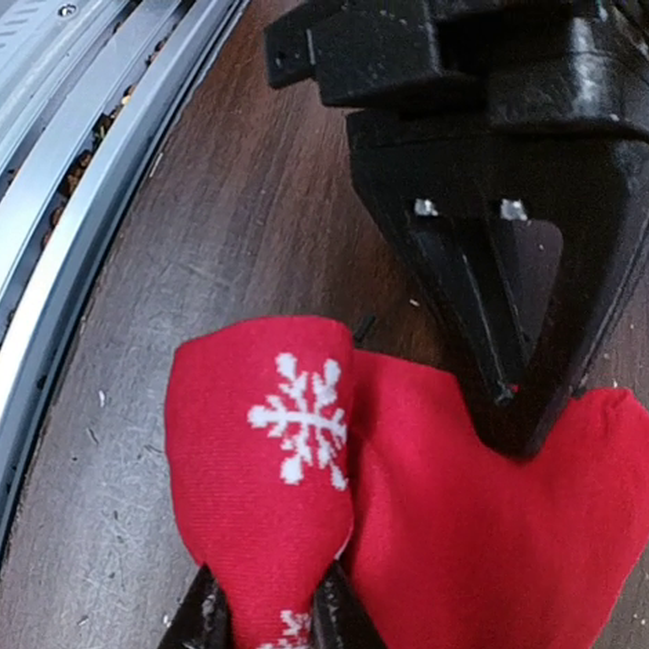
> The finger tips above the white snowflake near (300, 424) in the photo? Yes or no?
No.
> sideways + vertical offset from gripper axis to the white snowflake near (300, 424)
Go 5 mm right and 37 mm up.
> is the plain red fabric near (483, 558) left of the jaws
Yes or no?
No
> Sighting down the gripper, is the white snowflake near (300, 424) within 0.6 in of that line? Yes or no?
No
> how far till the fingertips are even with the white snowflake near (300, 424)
About 8 mm, forward only.
